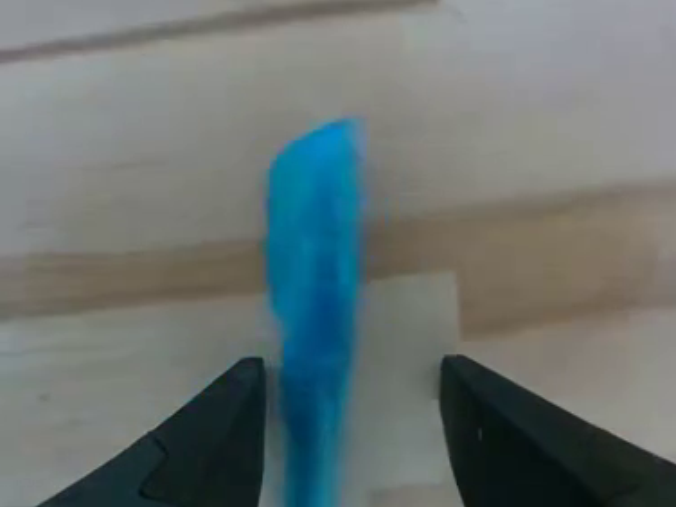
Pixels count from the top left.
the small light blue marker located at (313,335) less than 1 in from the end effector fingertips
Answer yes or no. Yes.
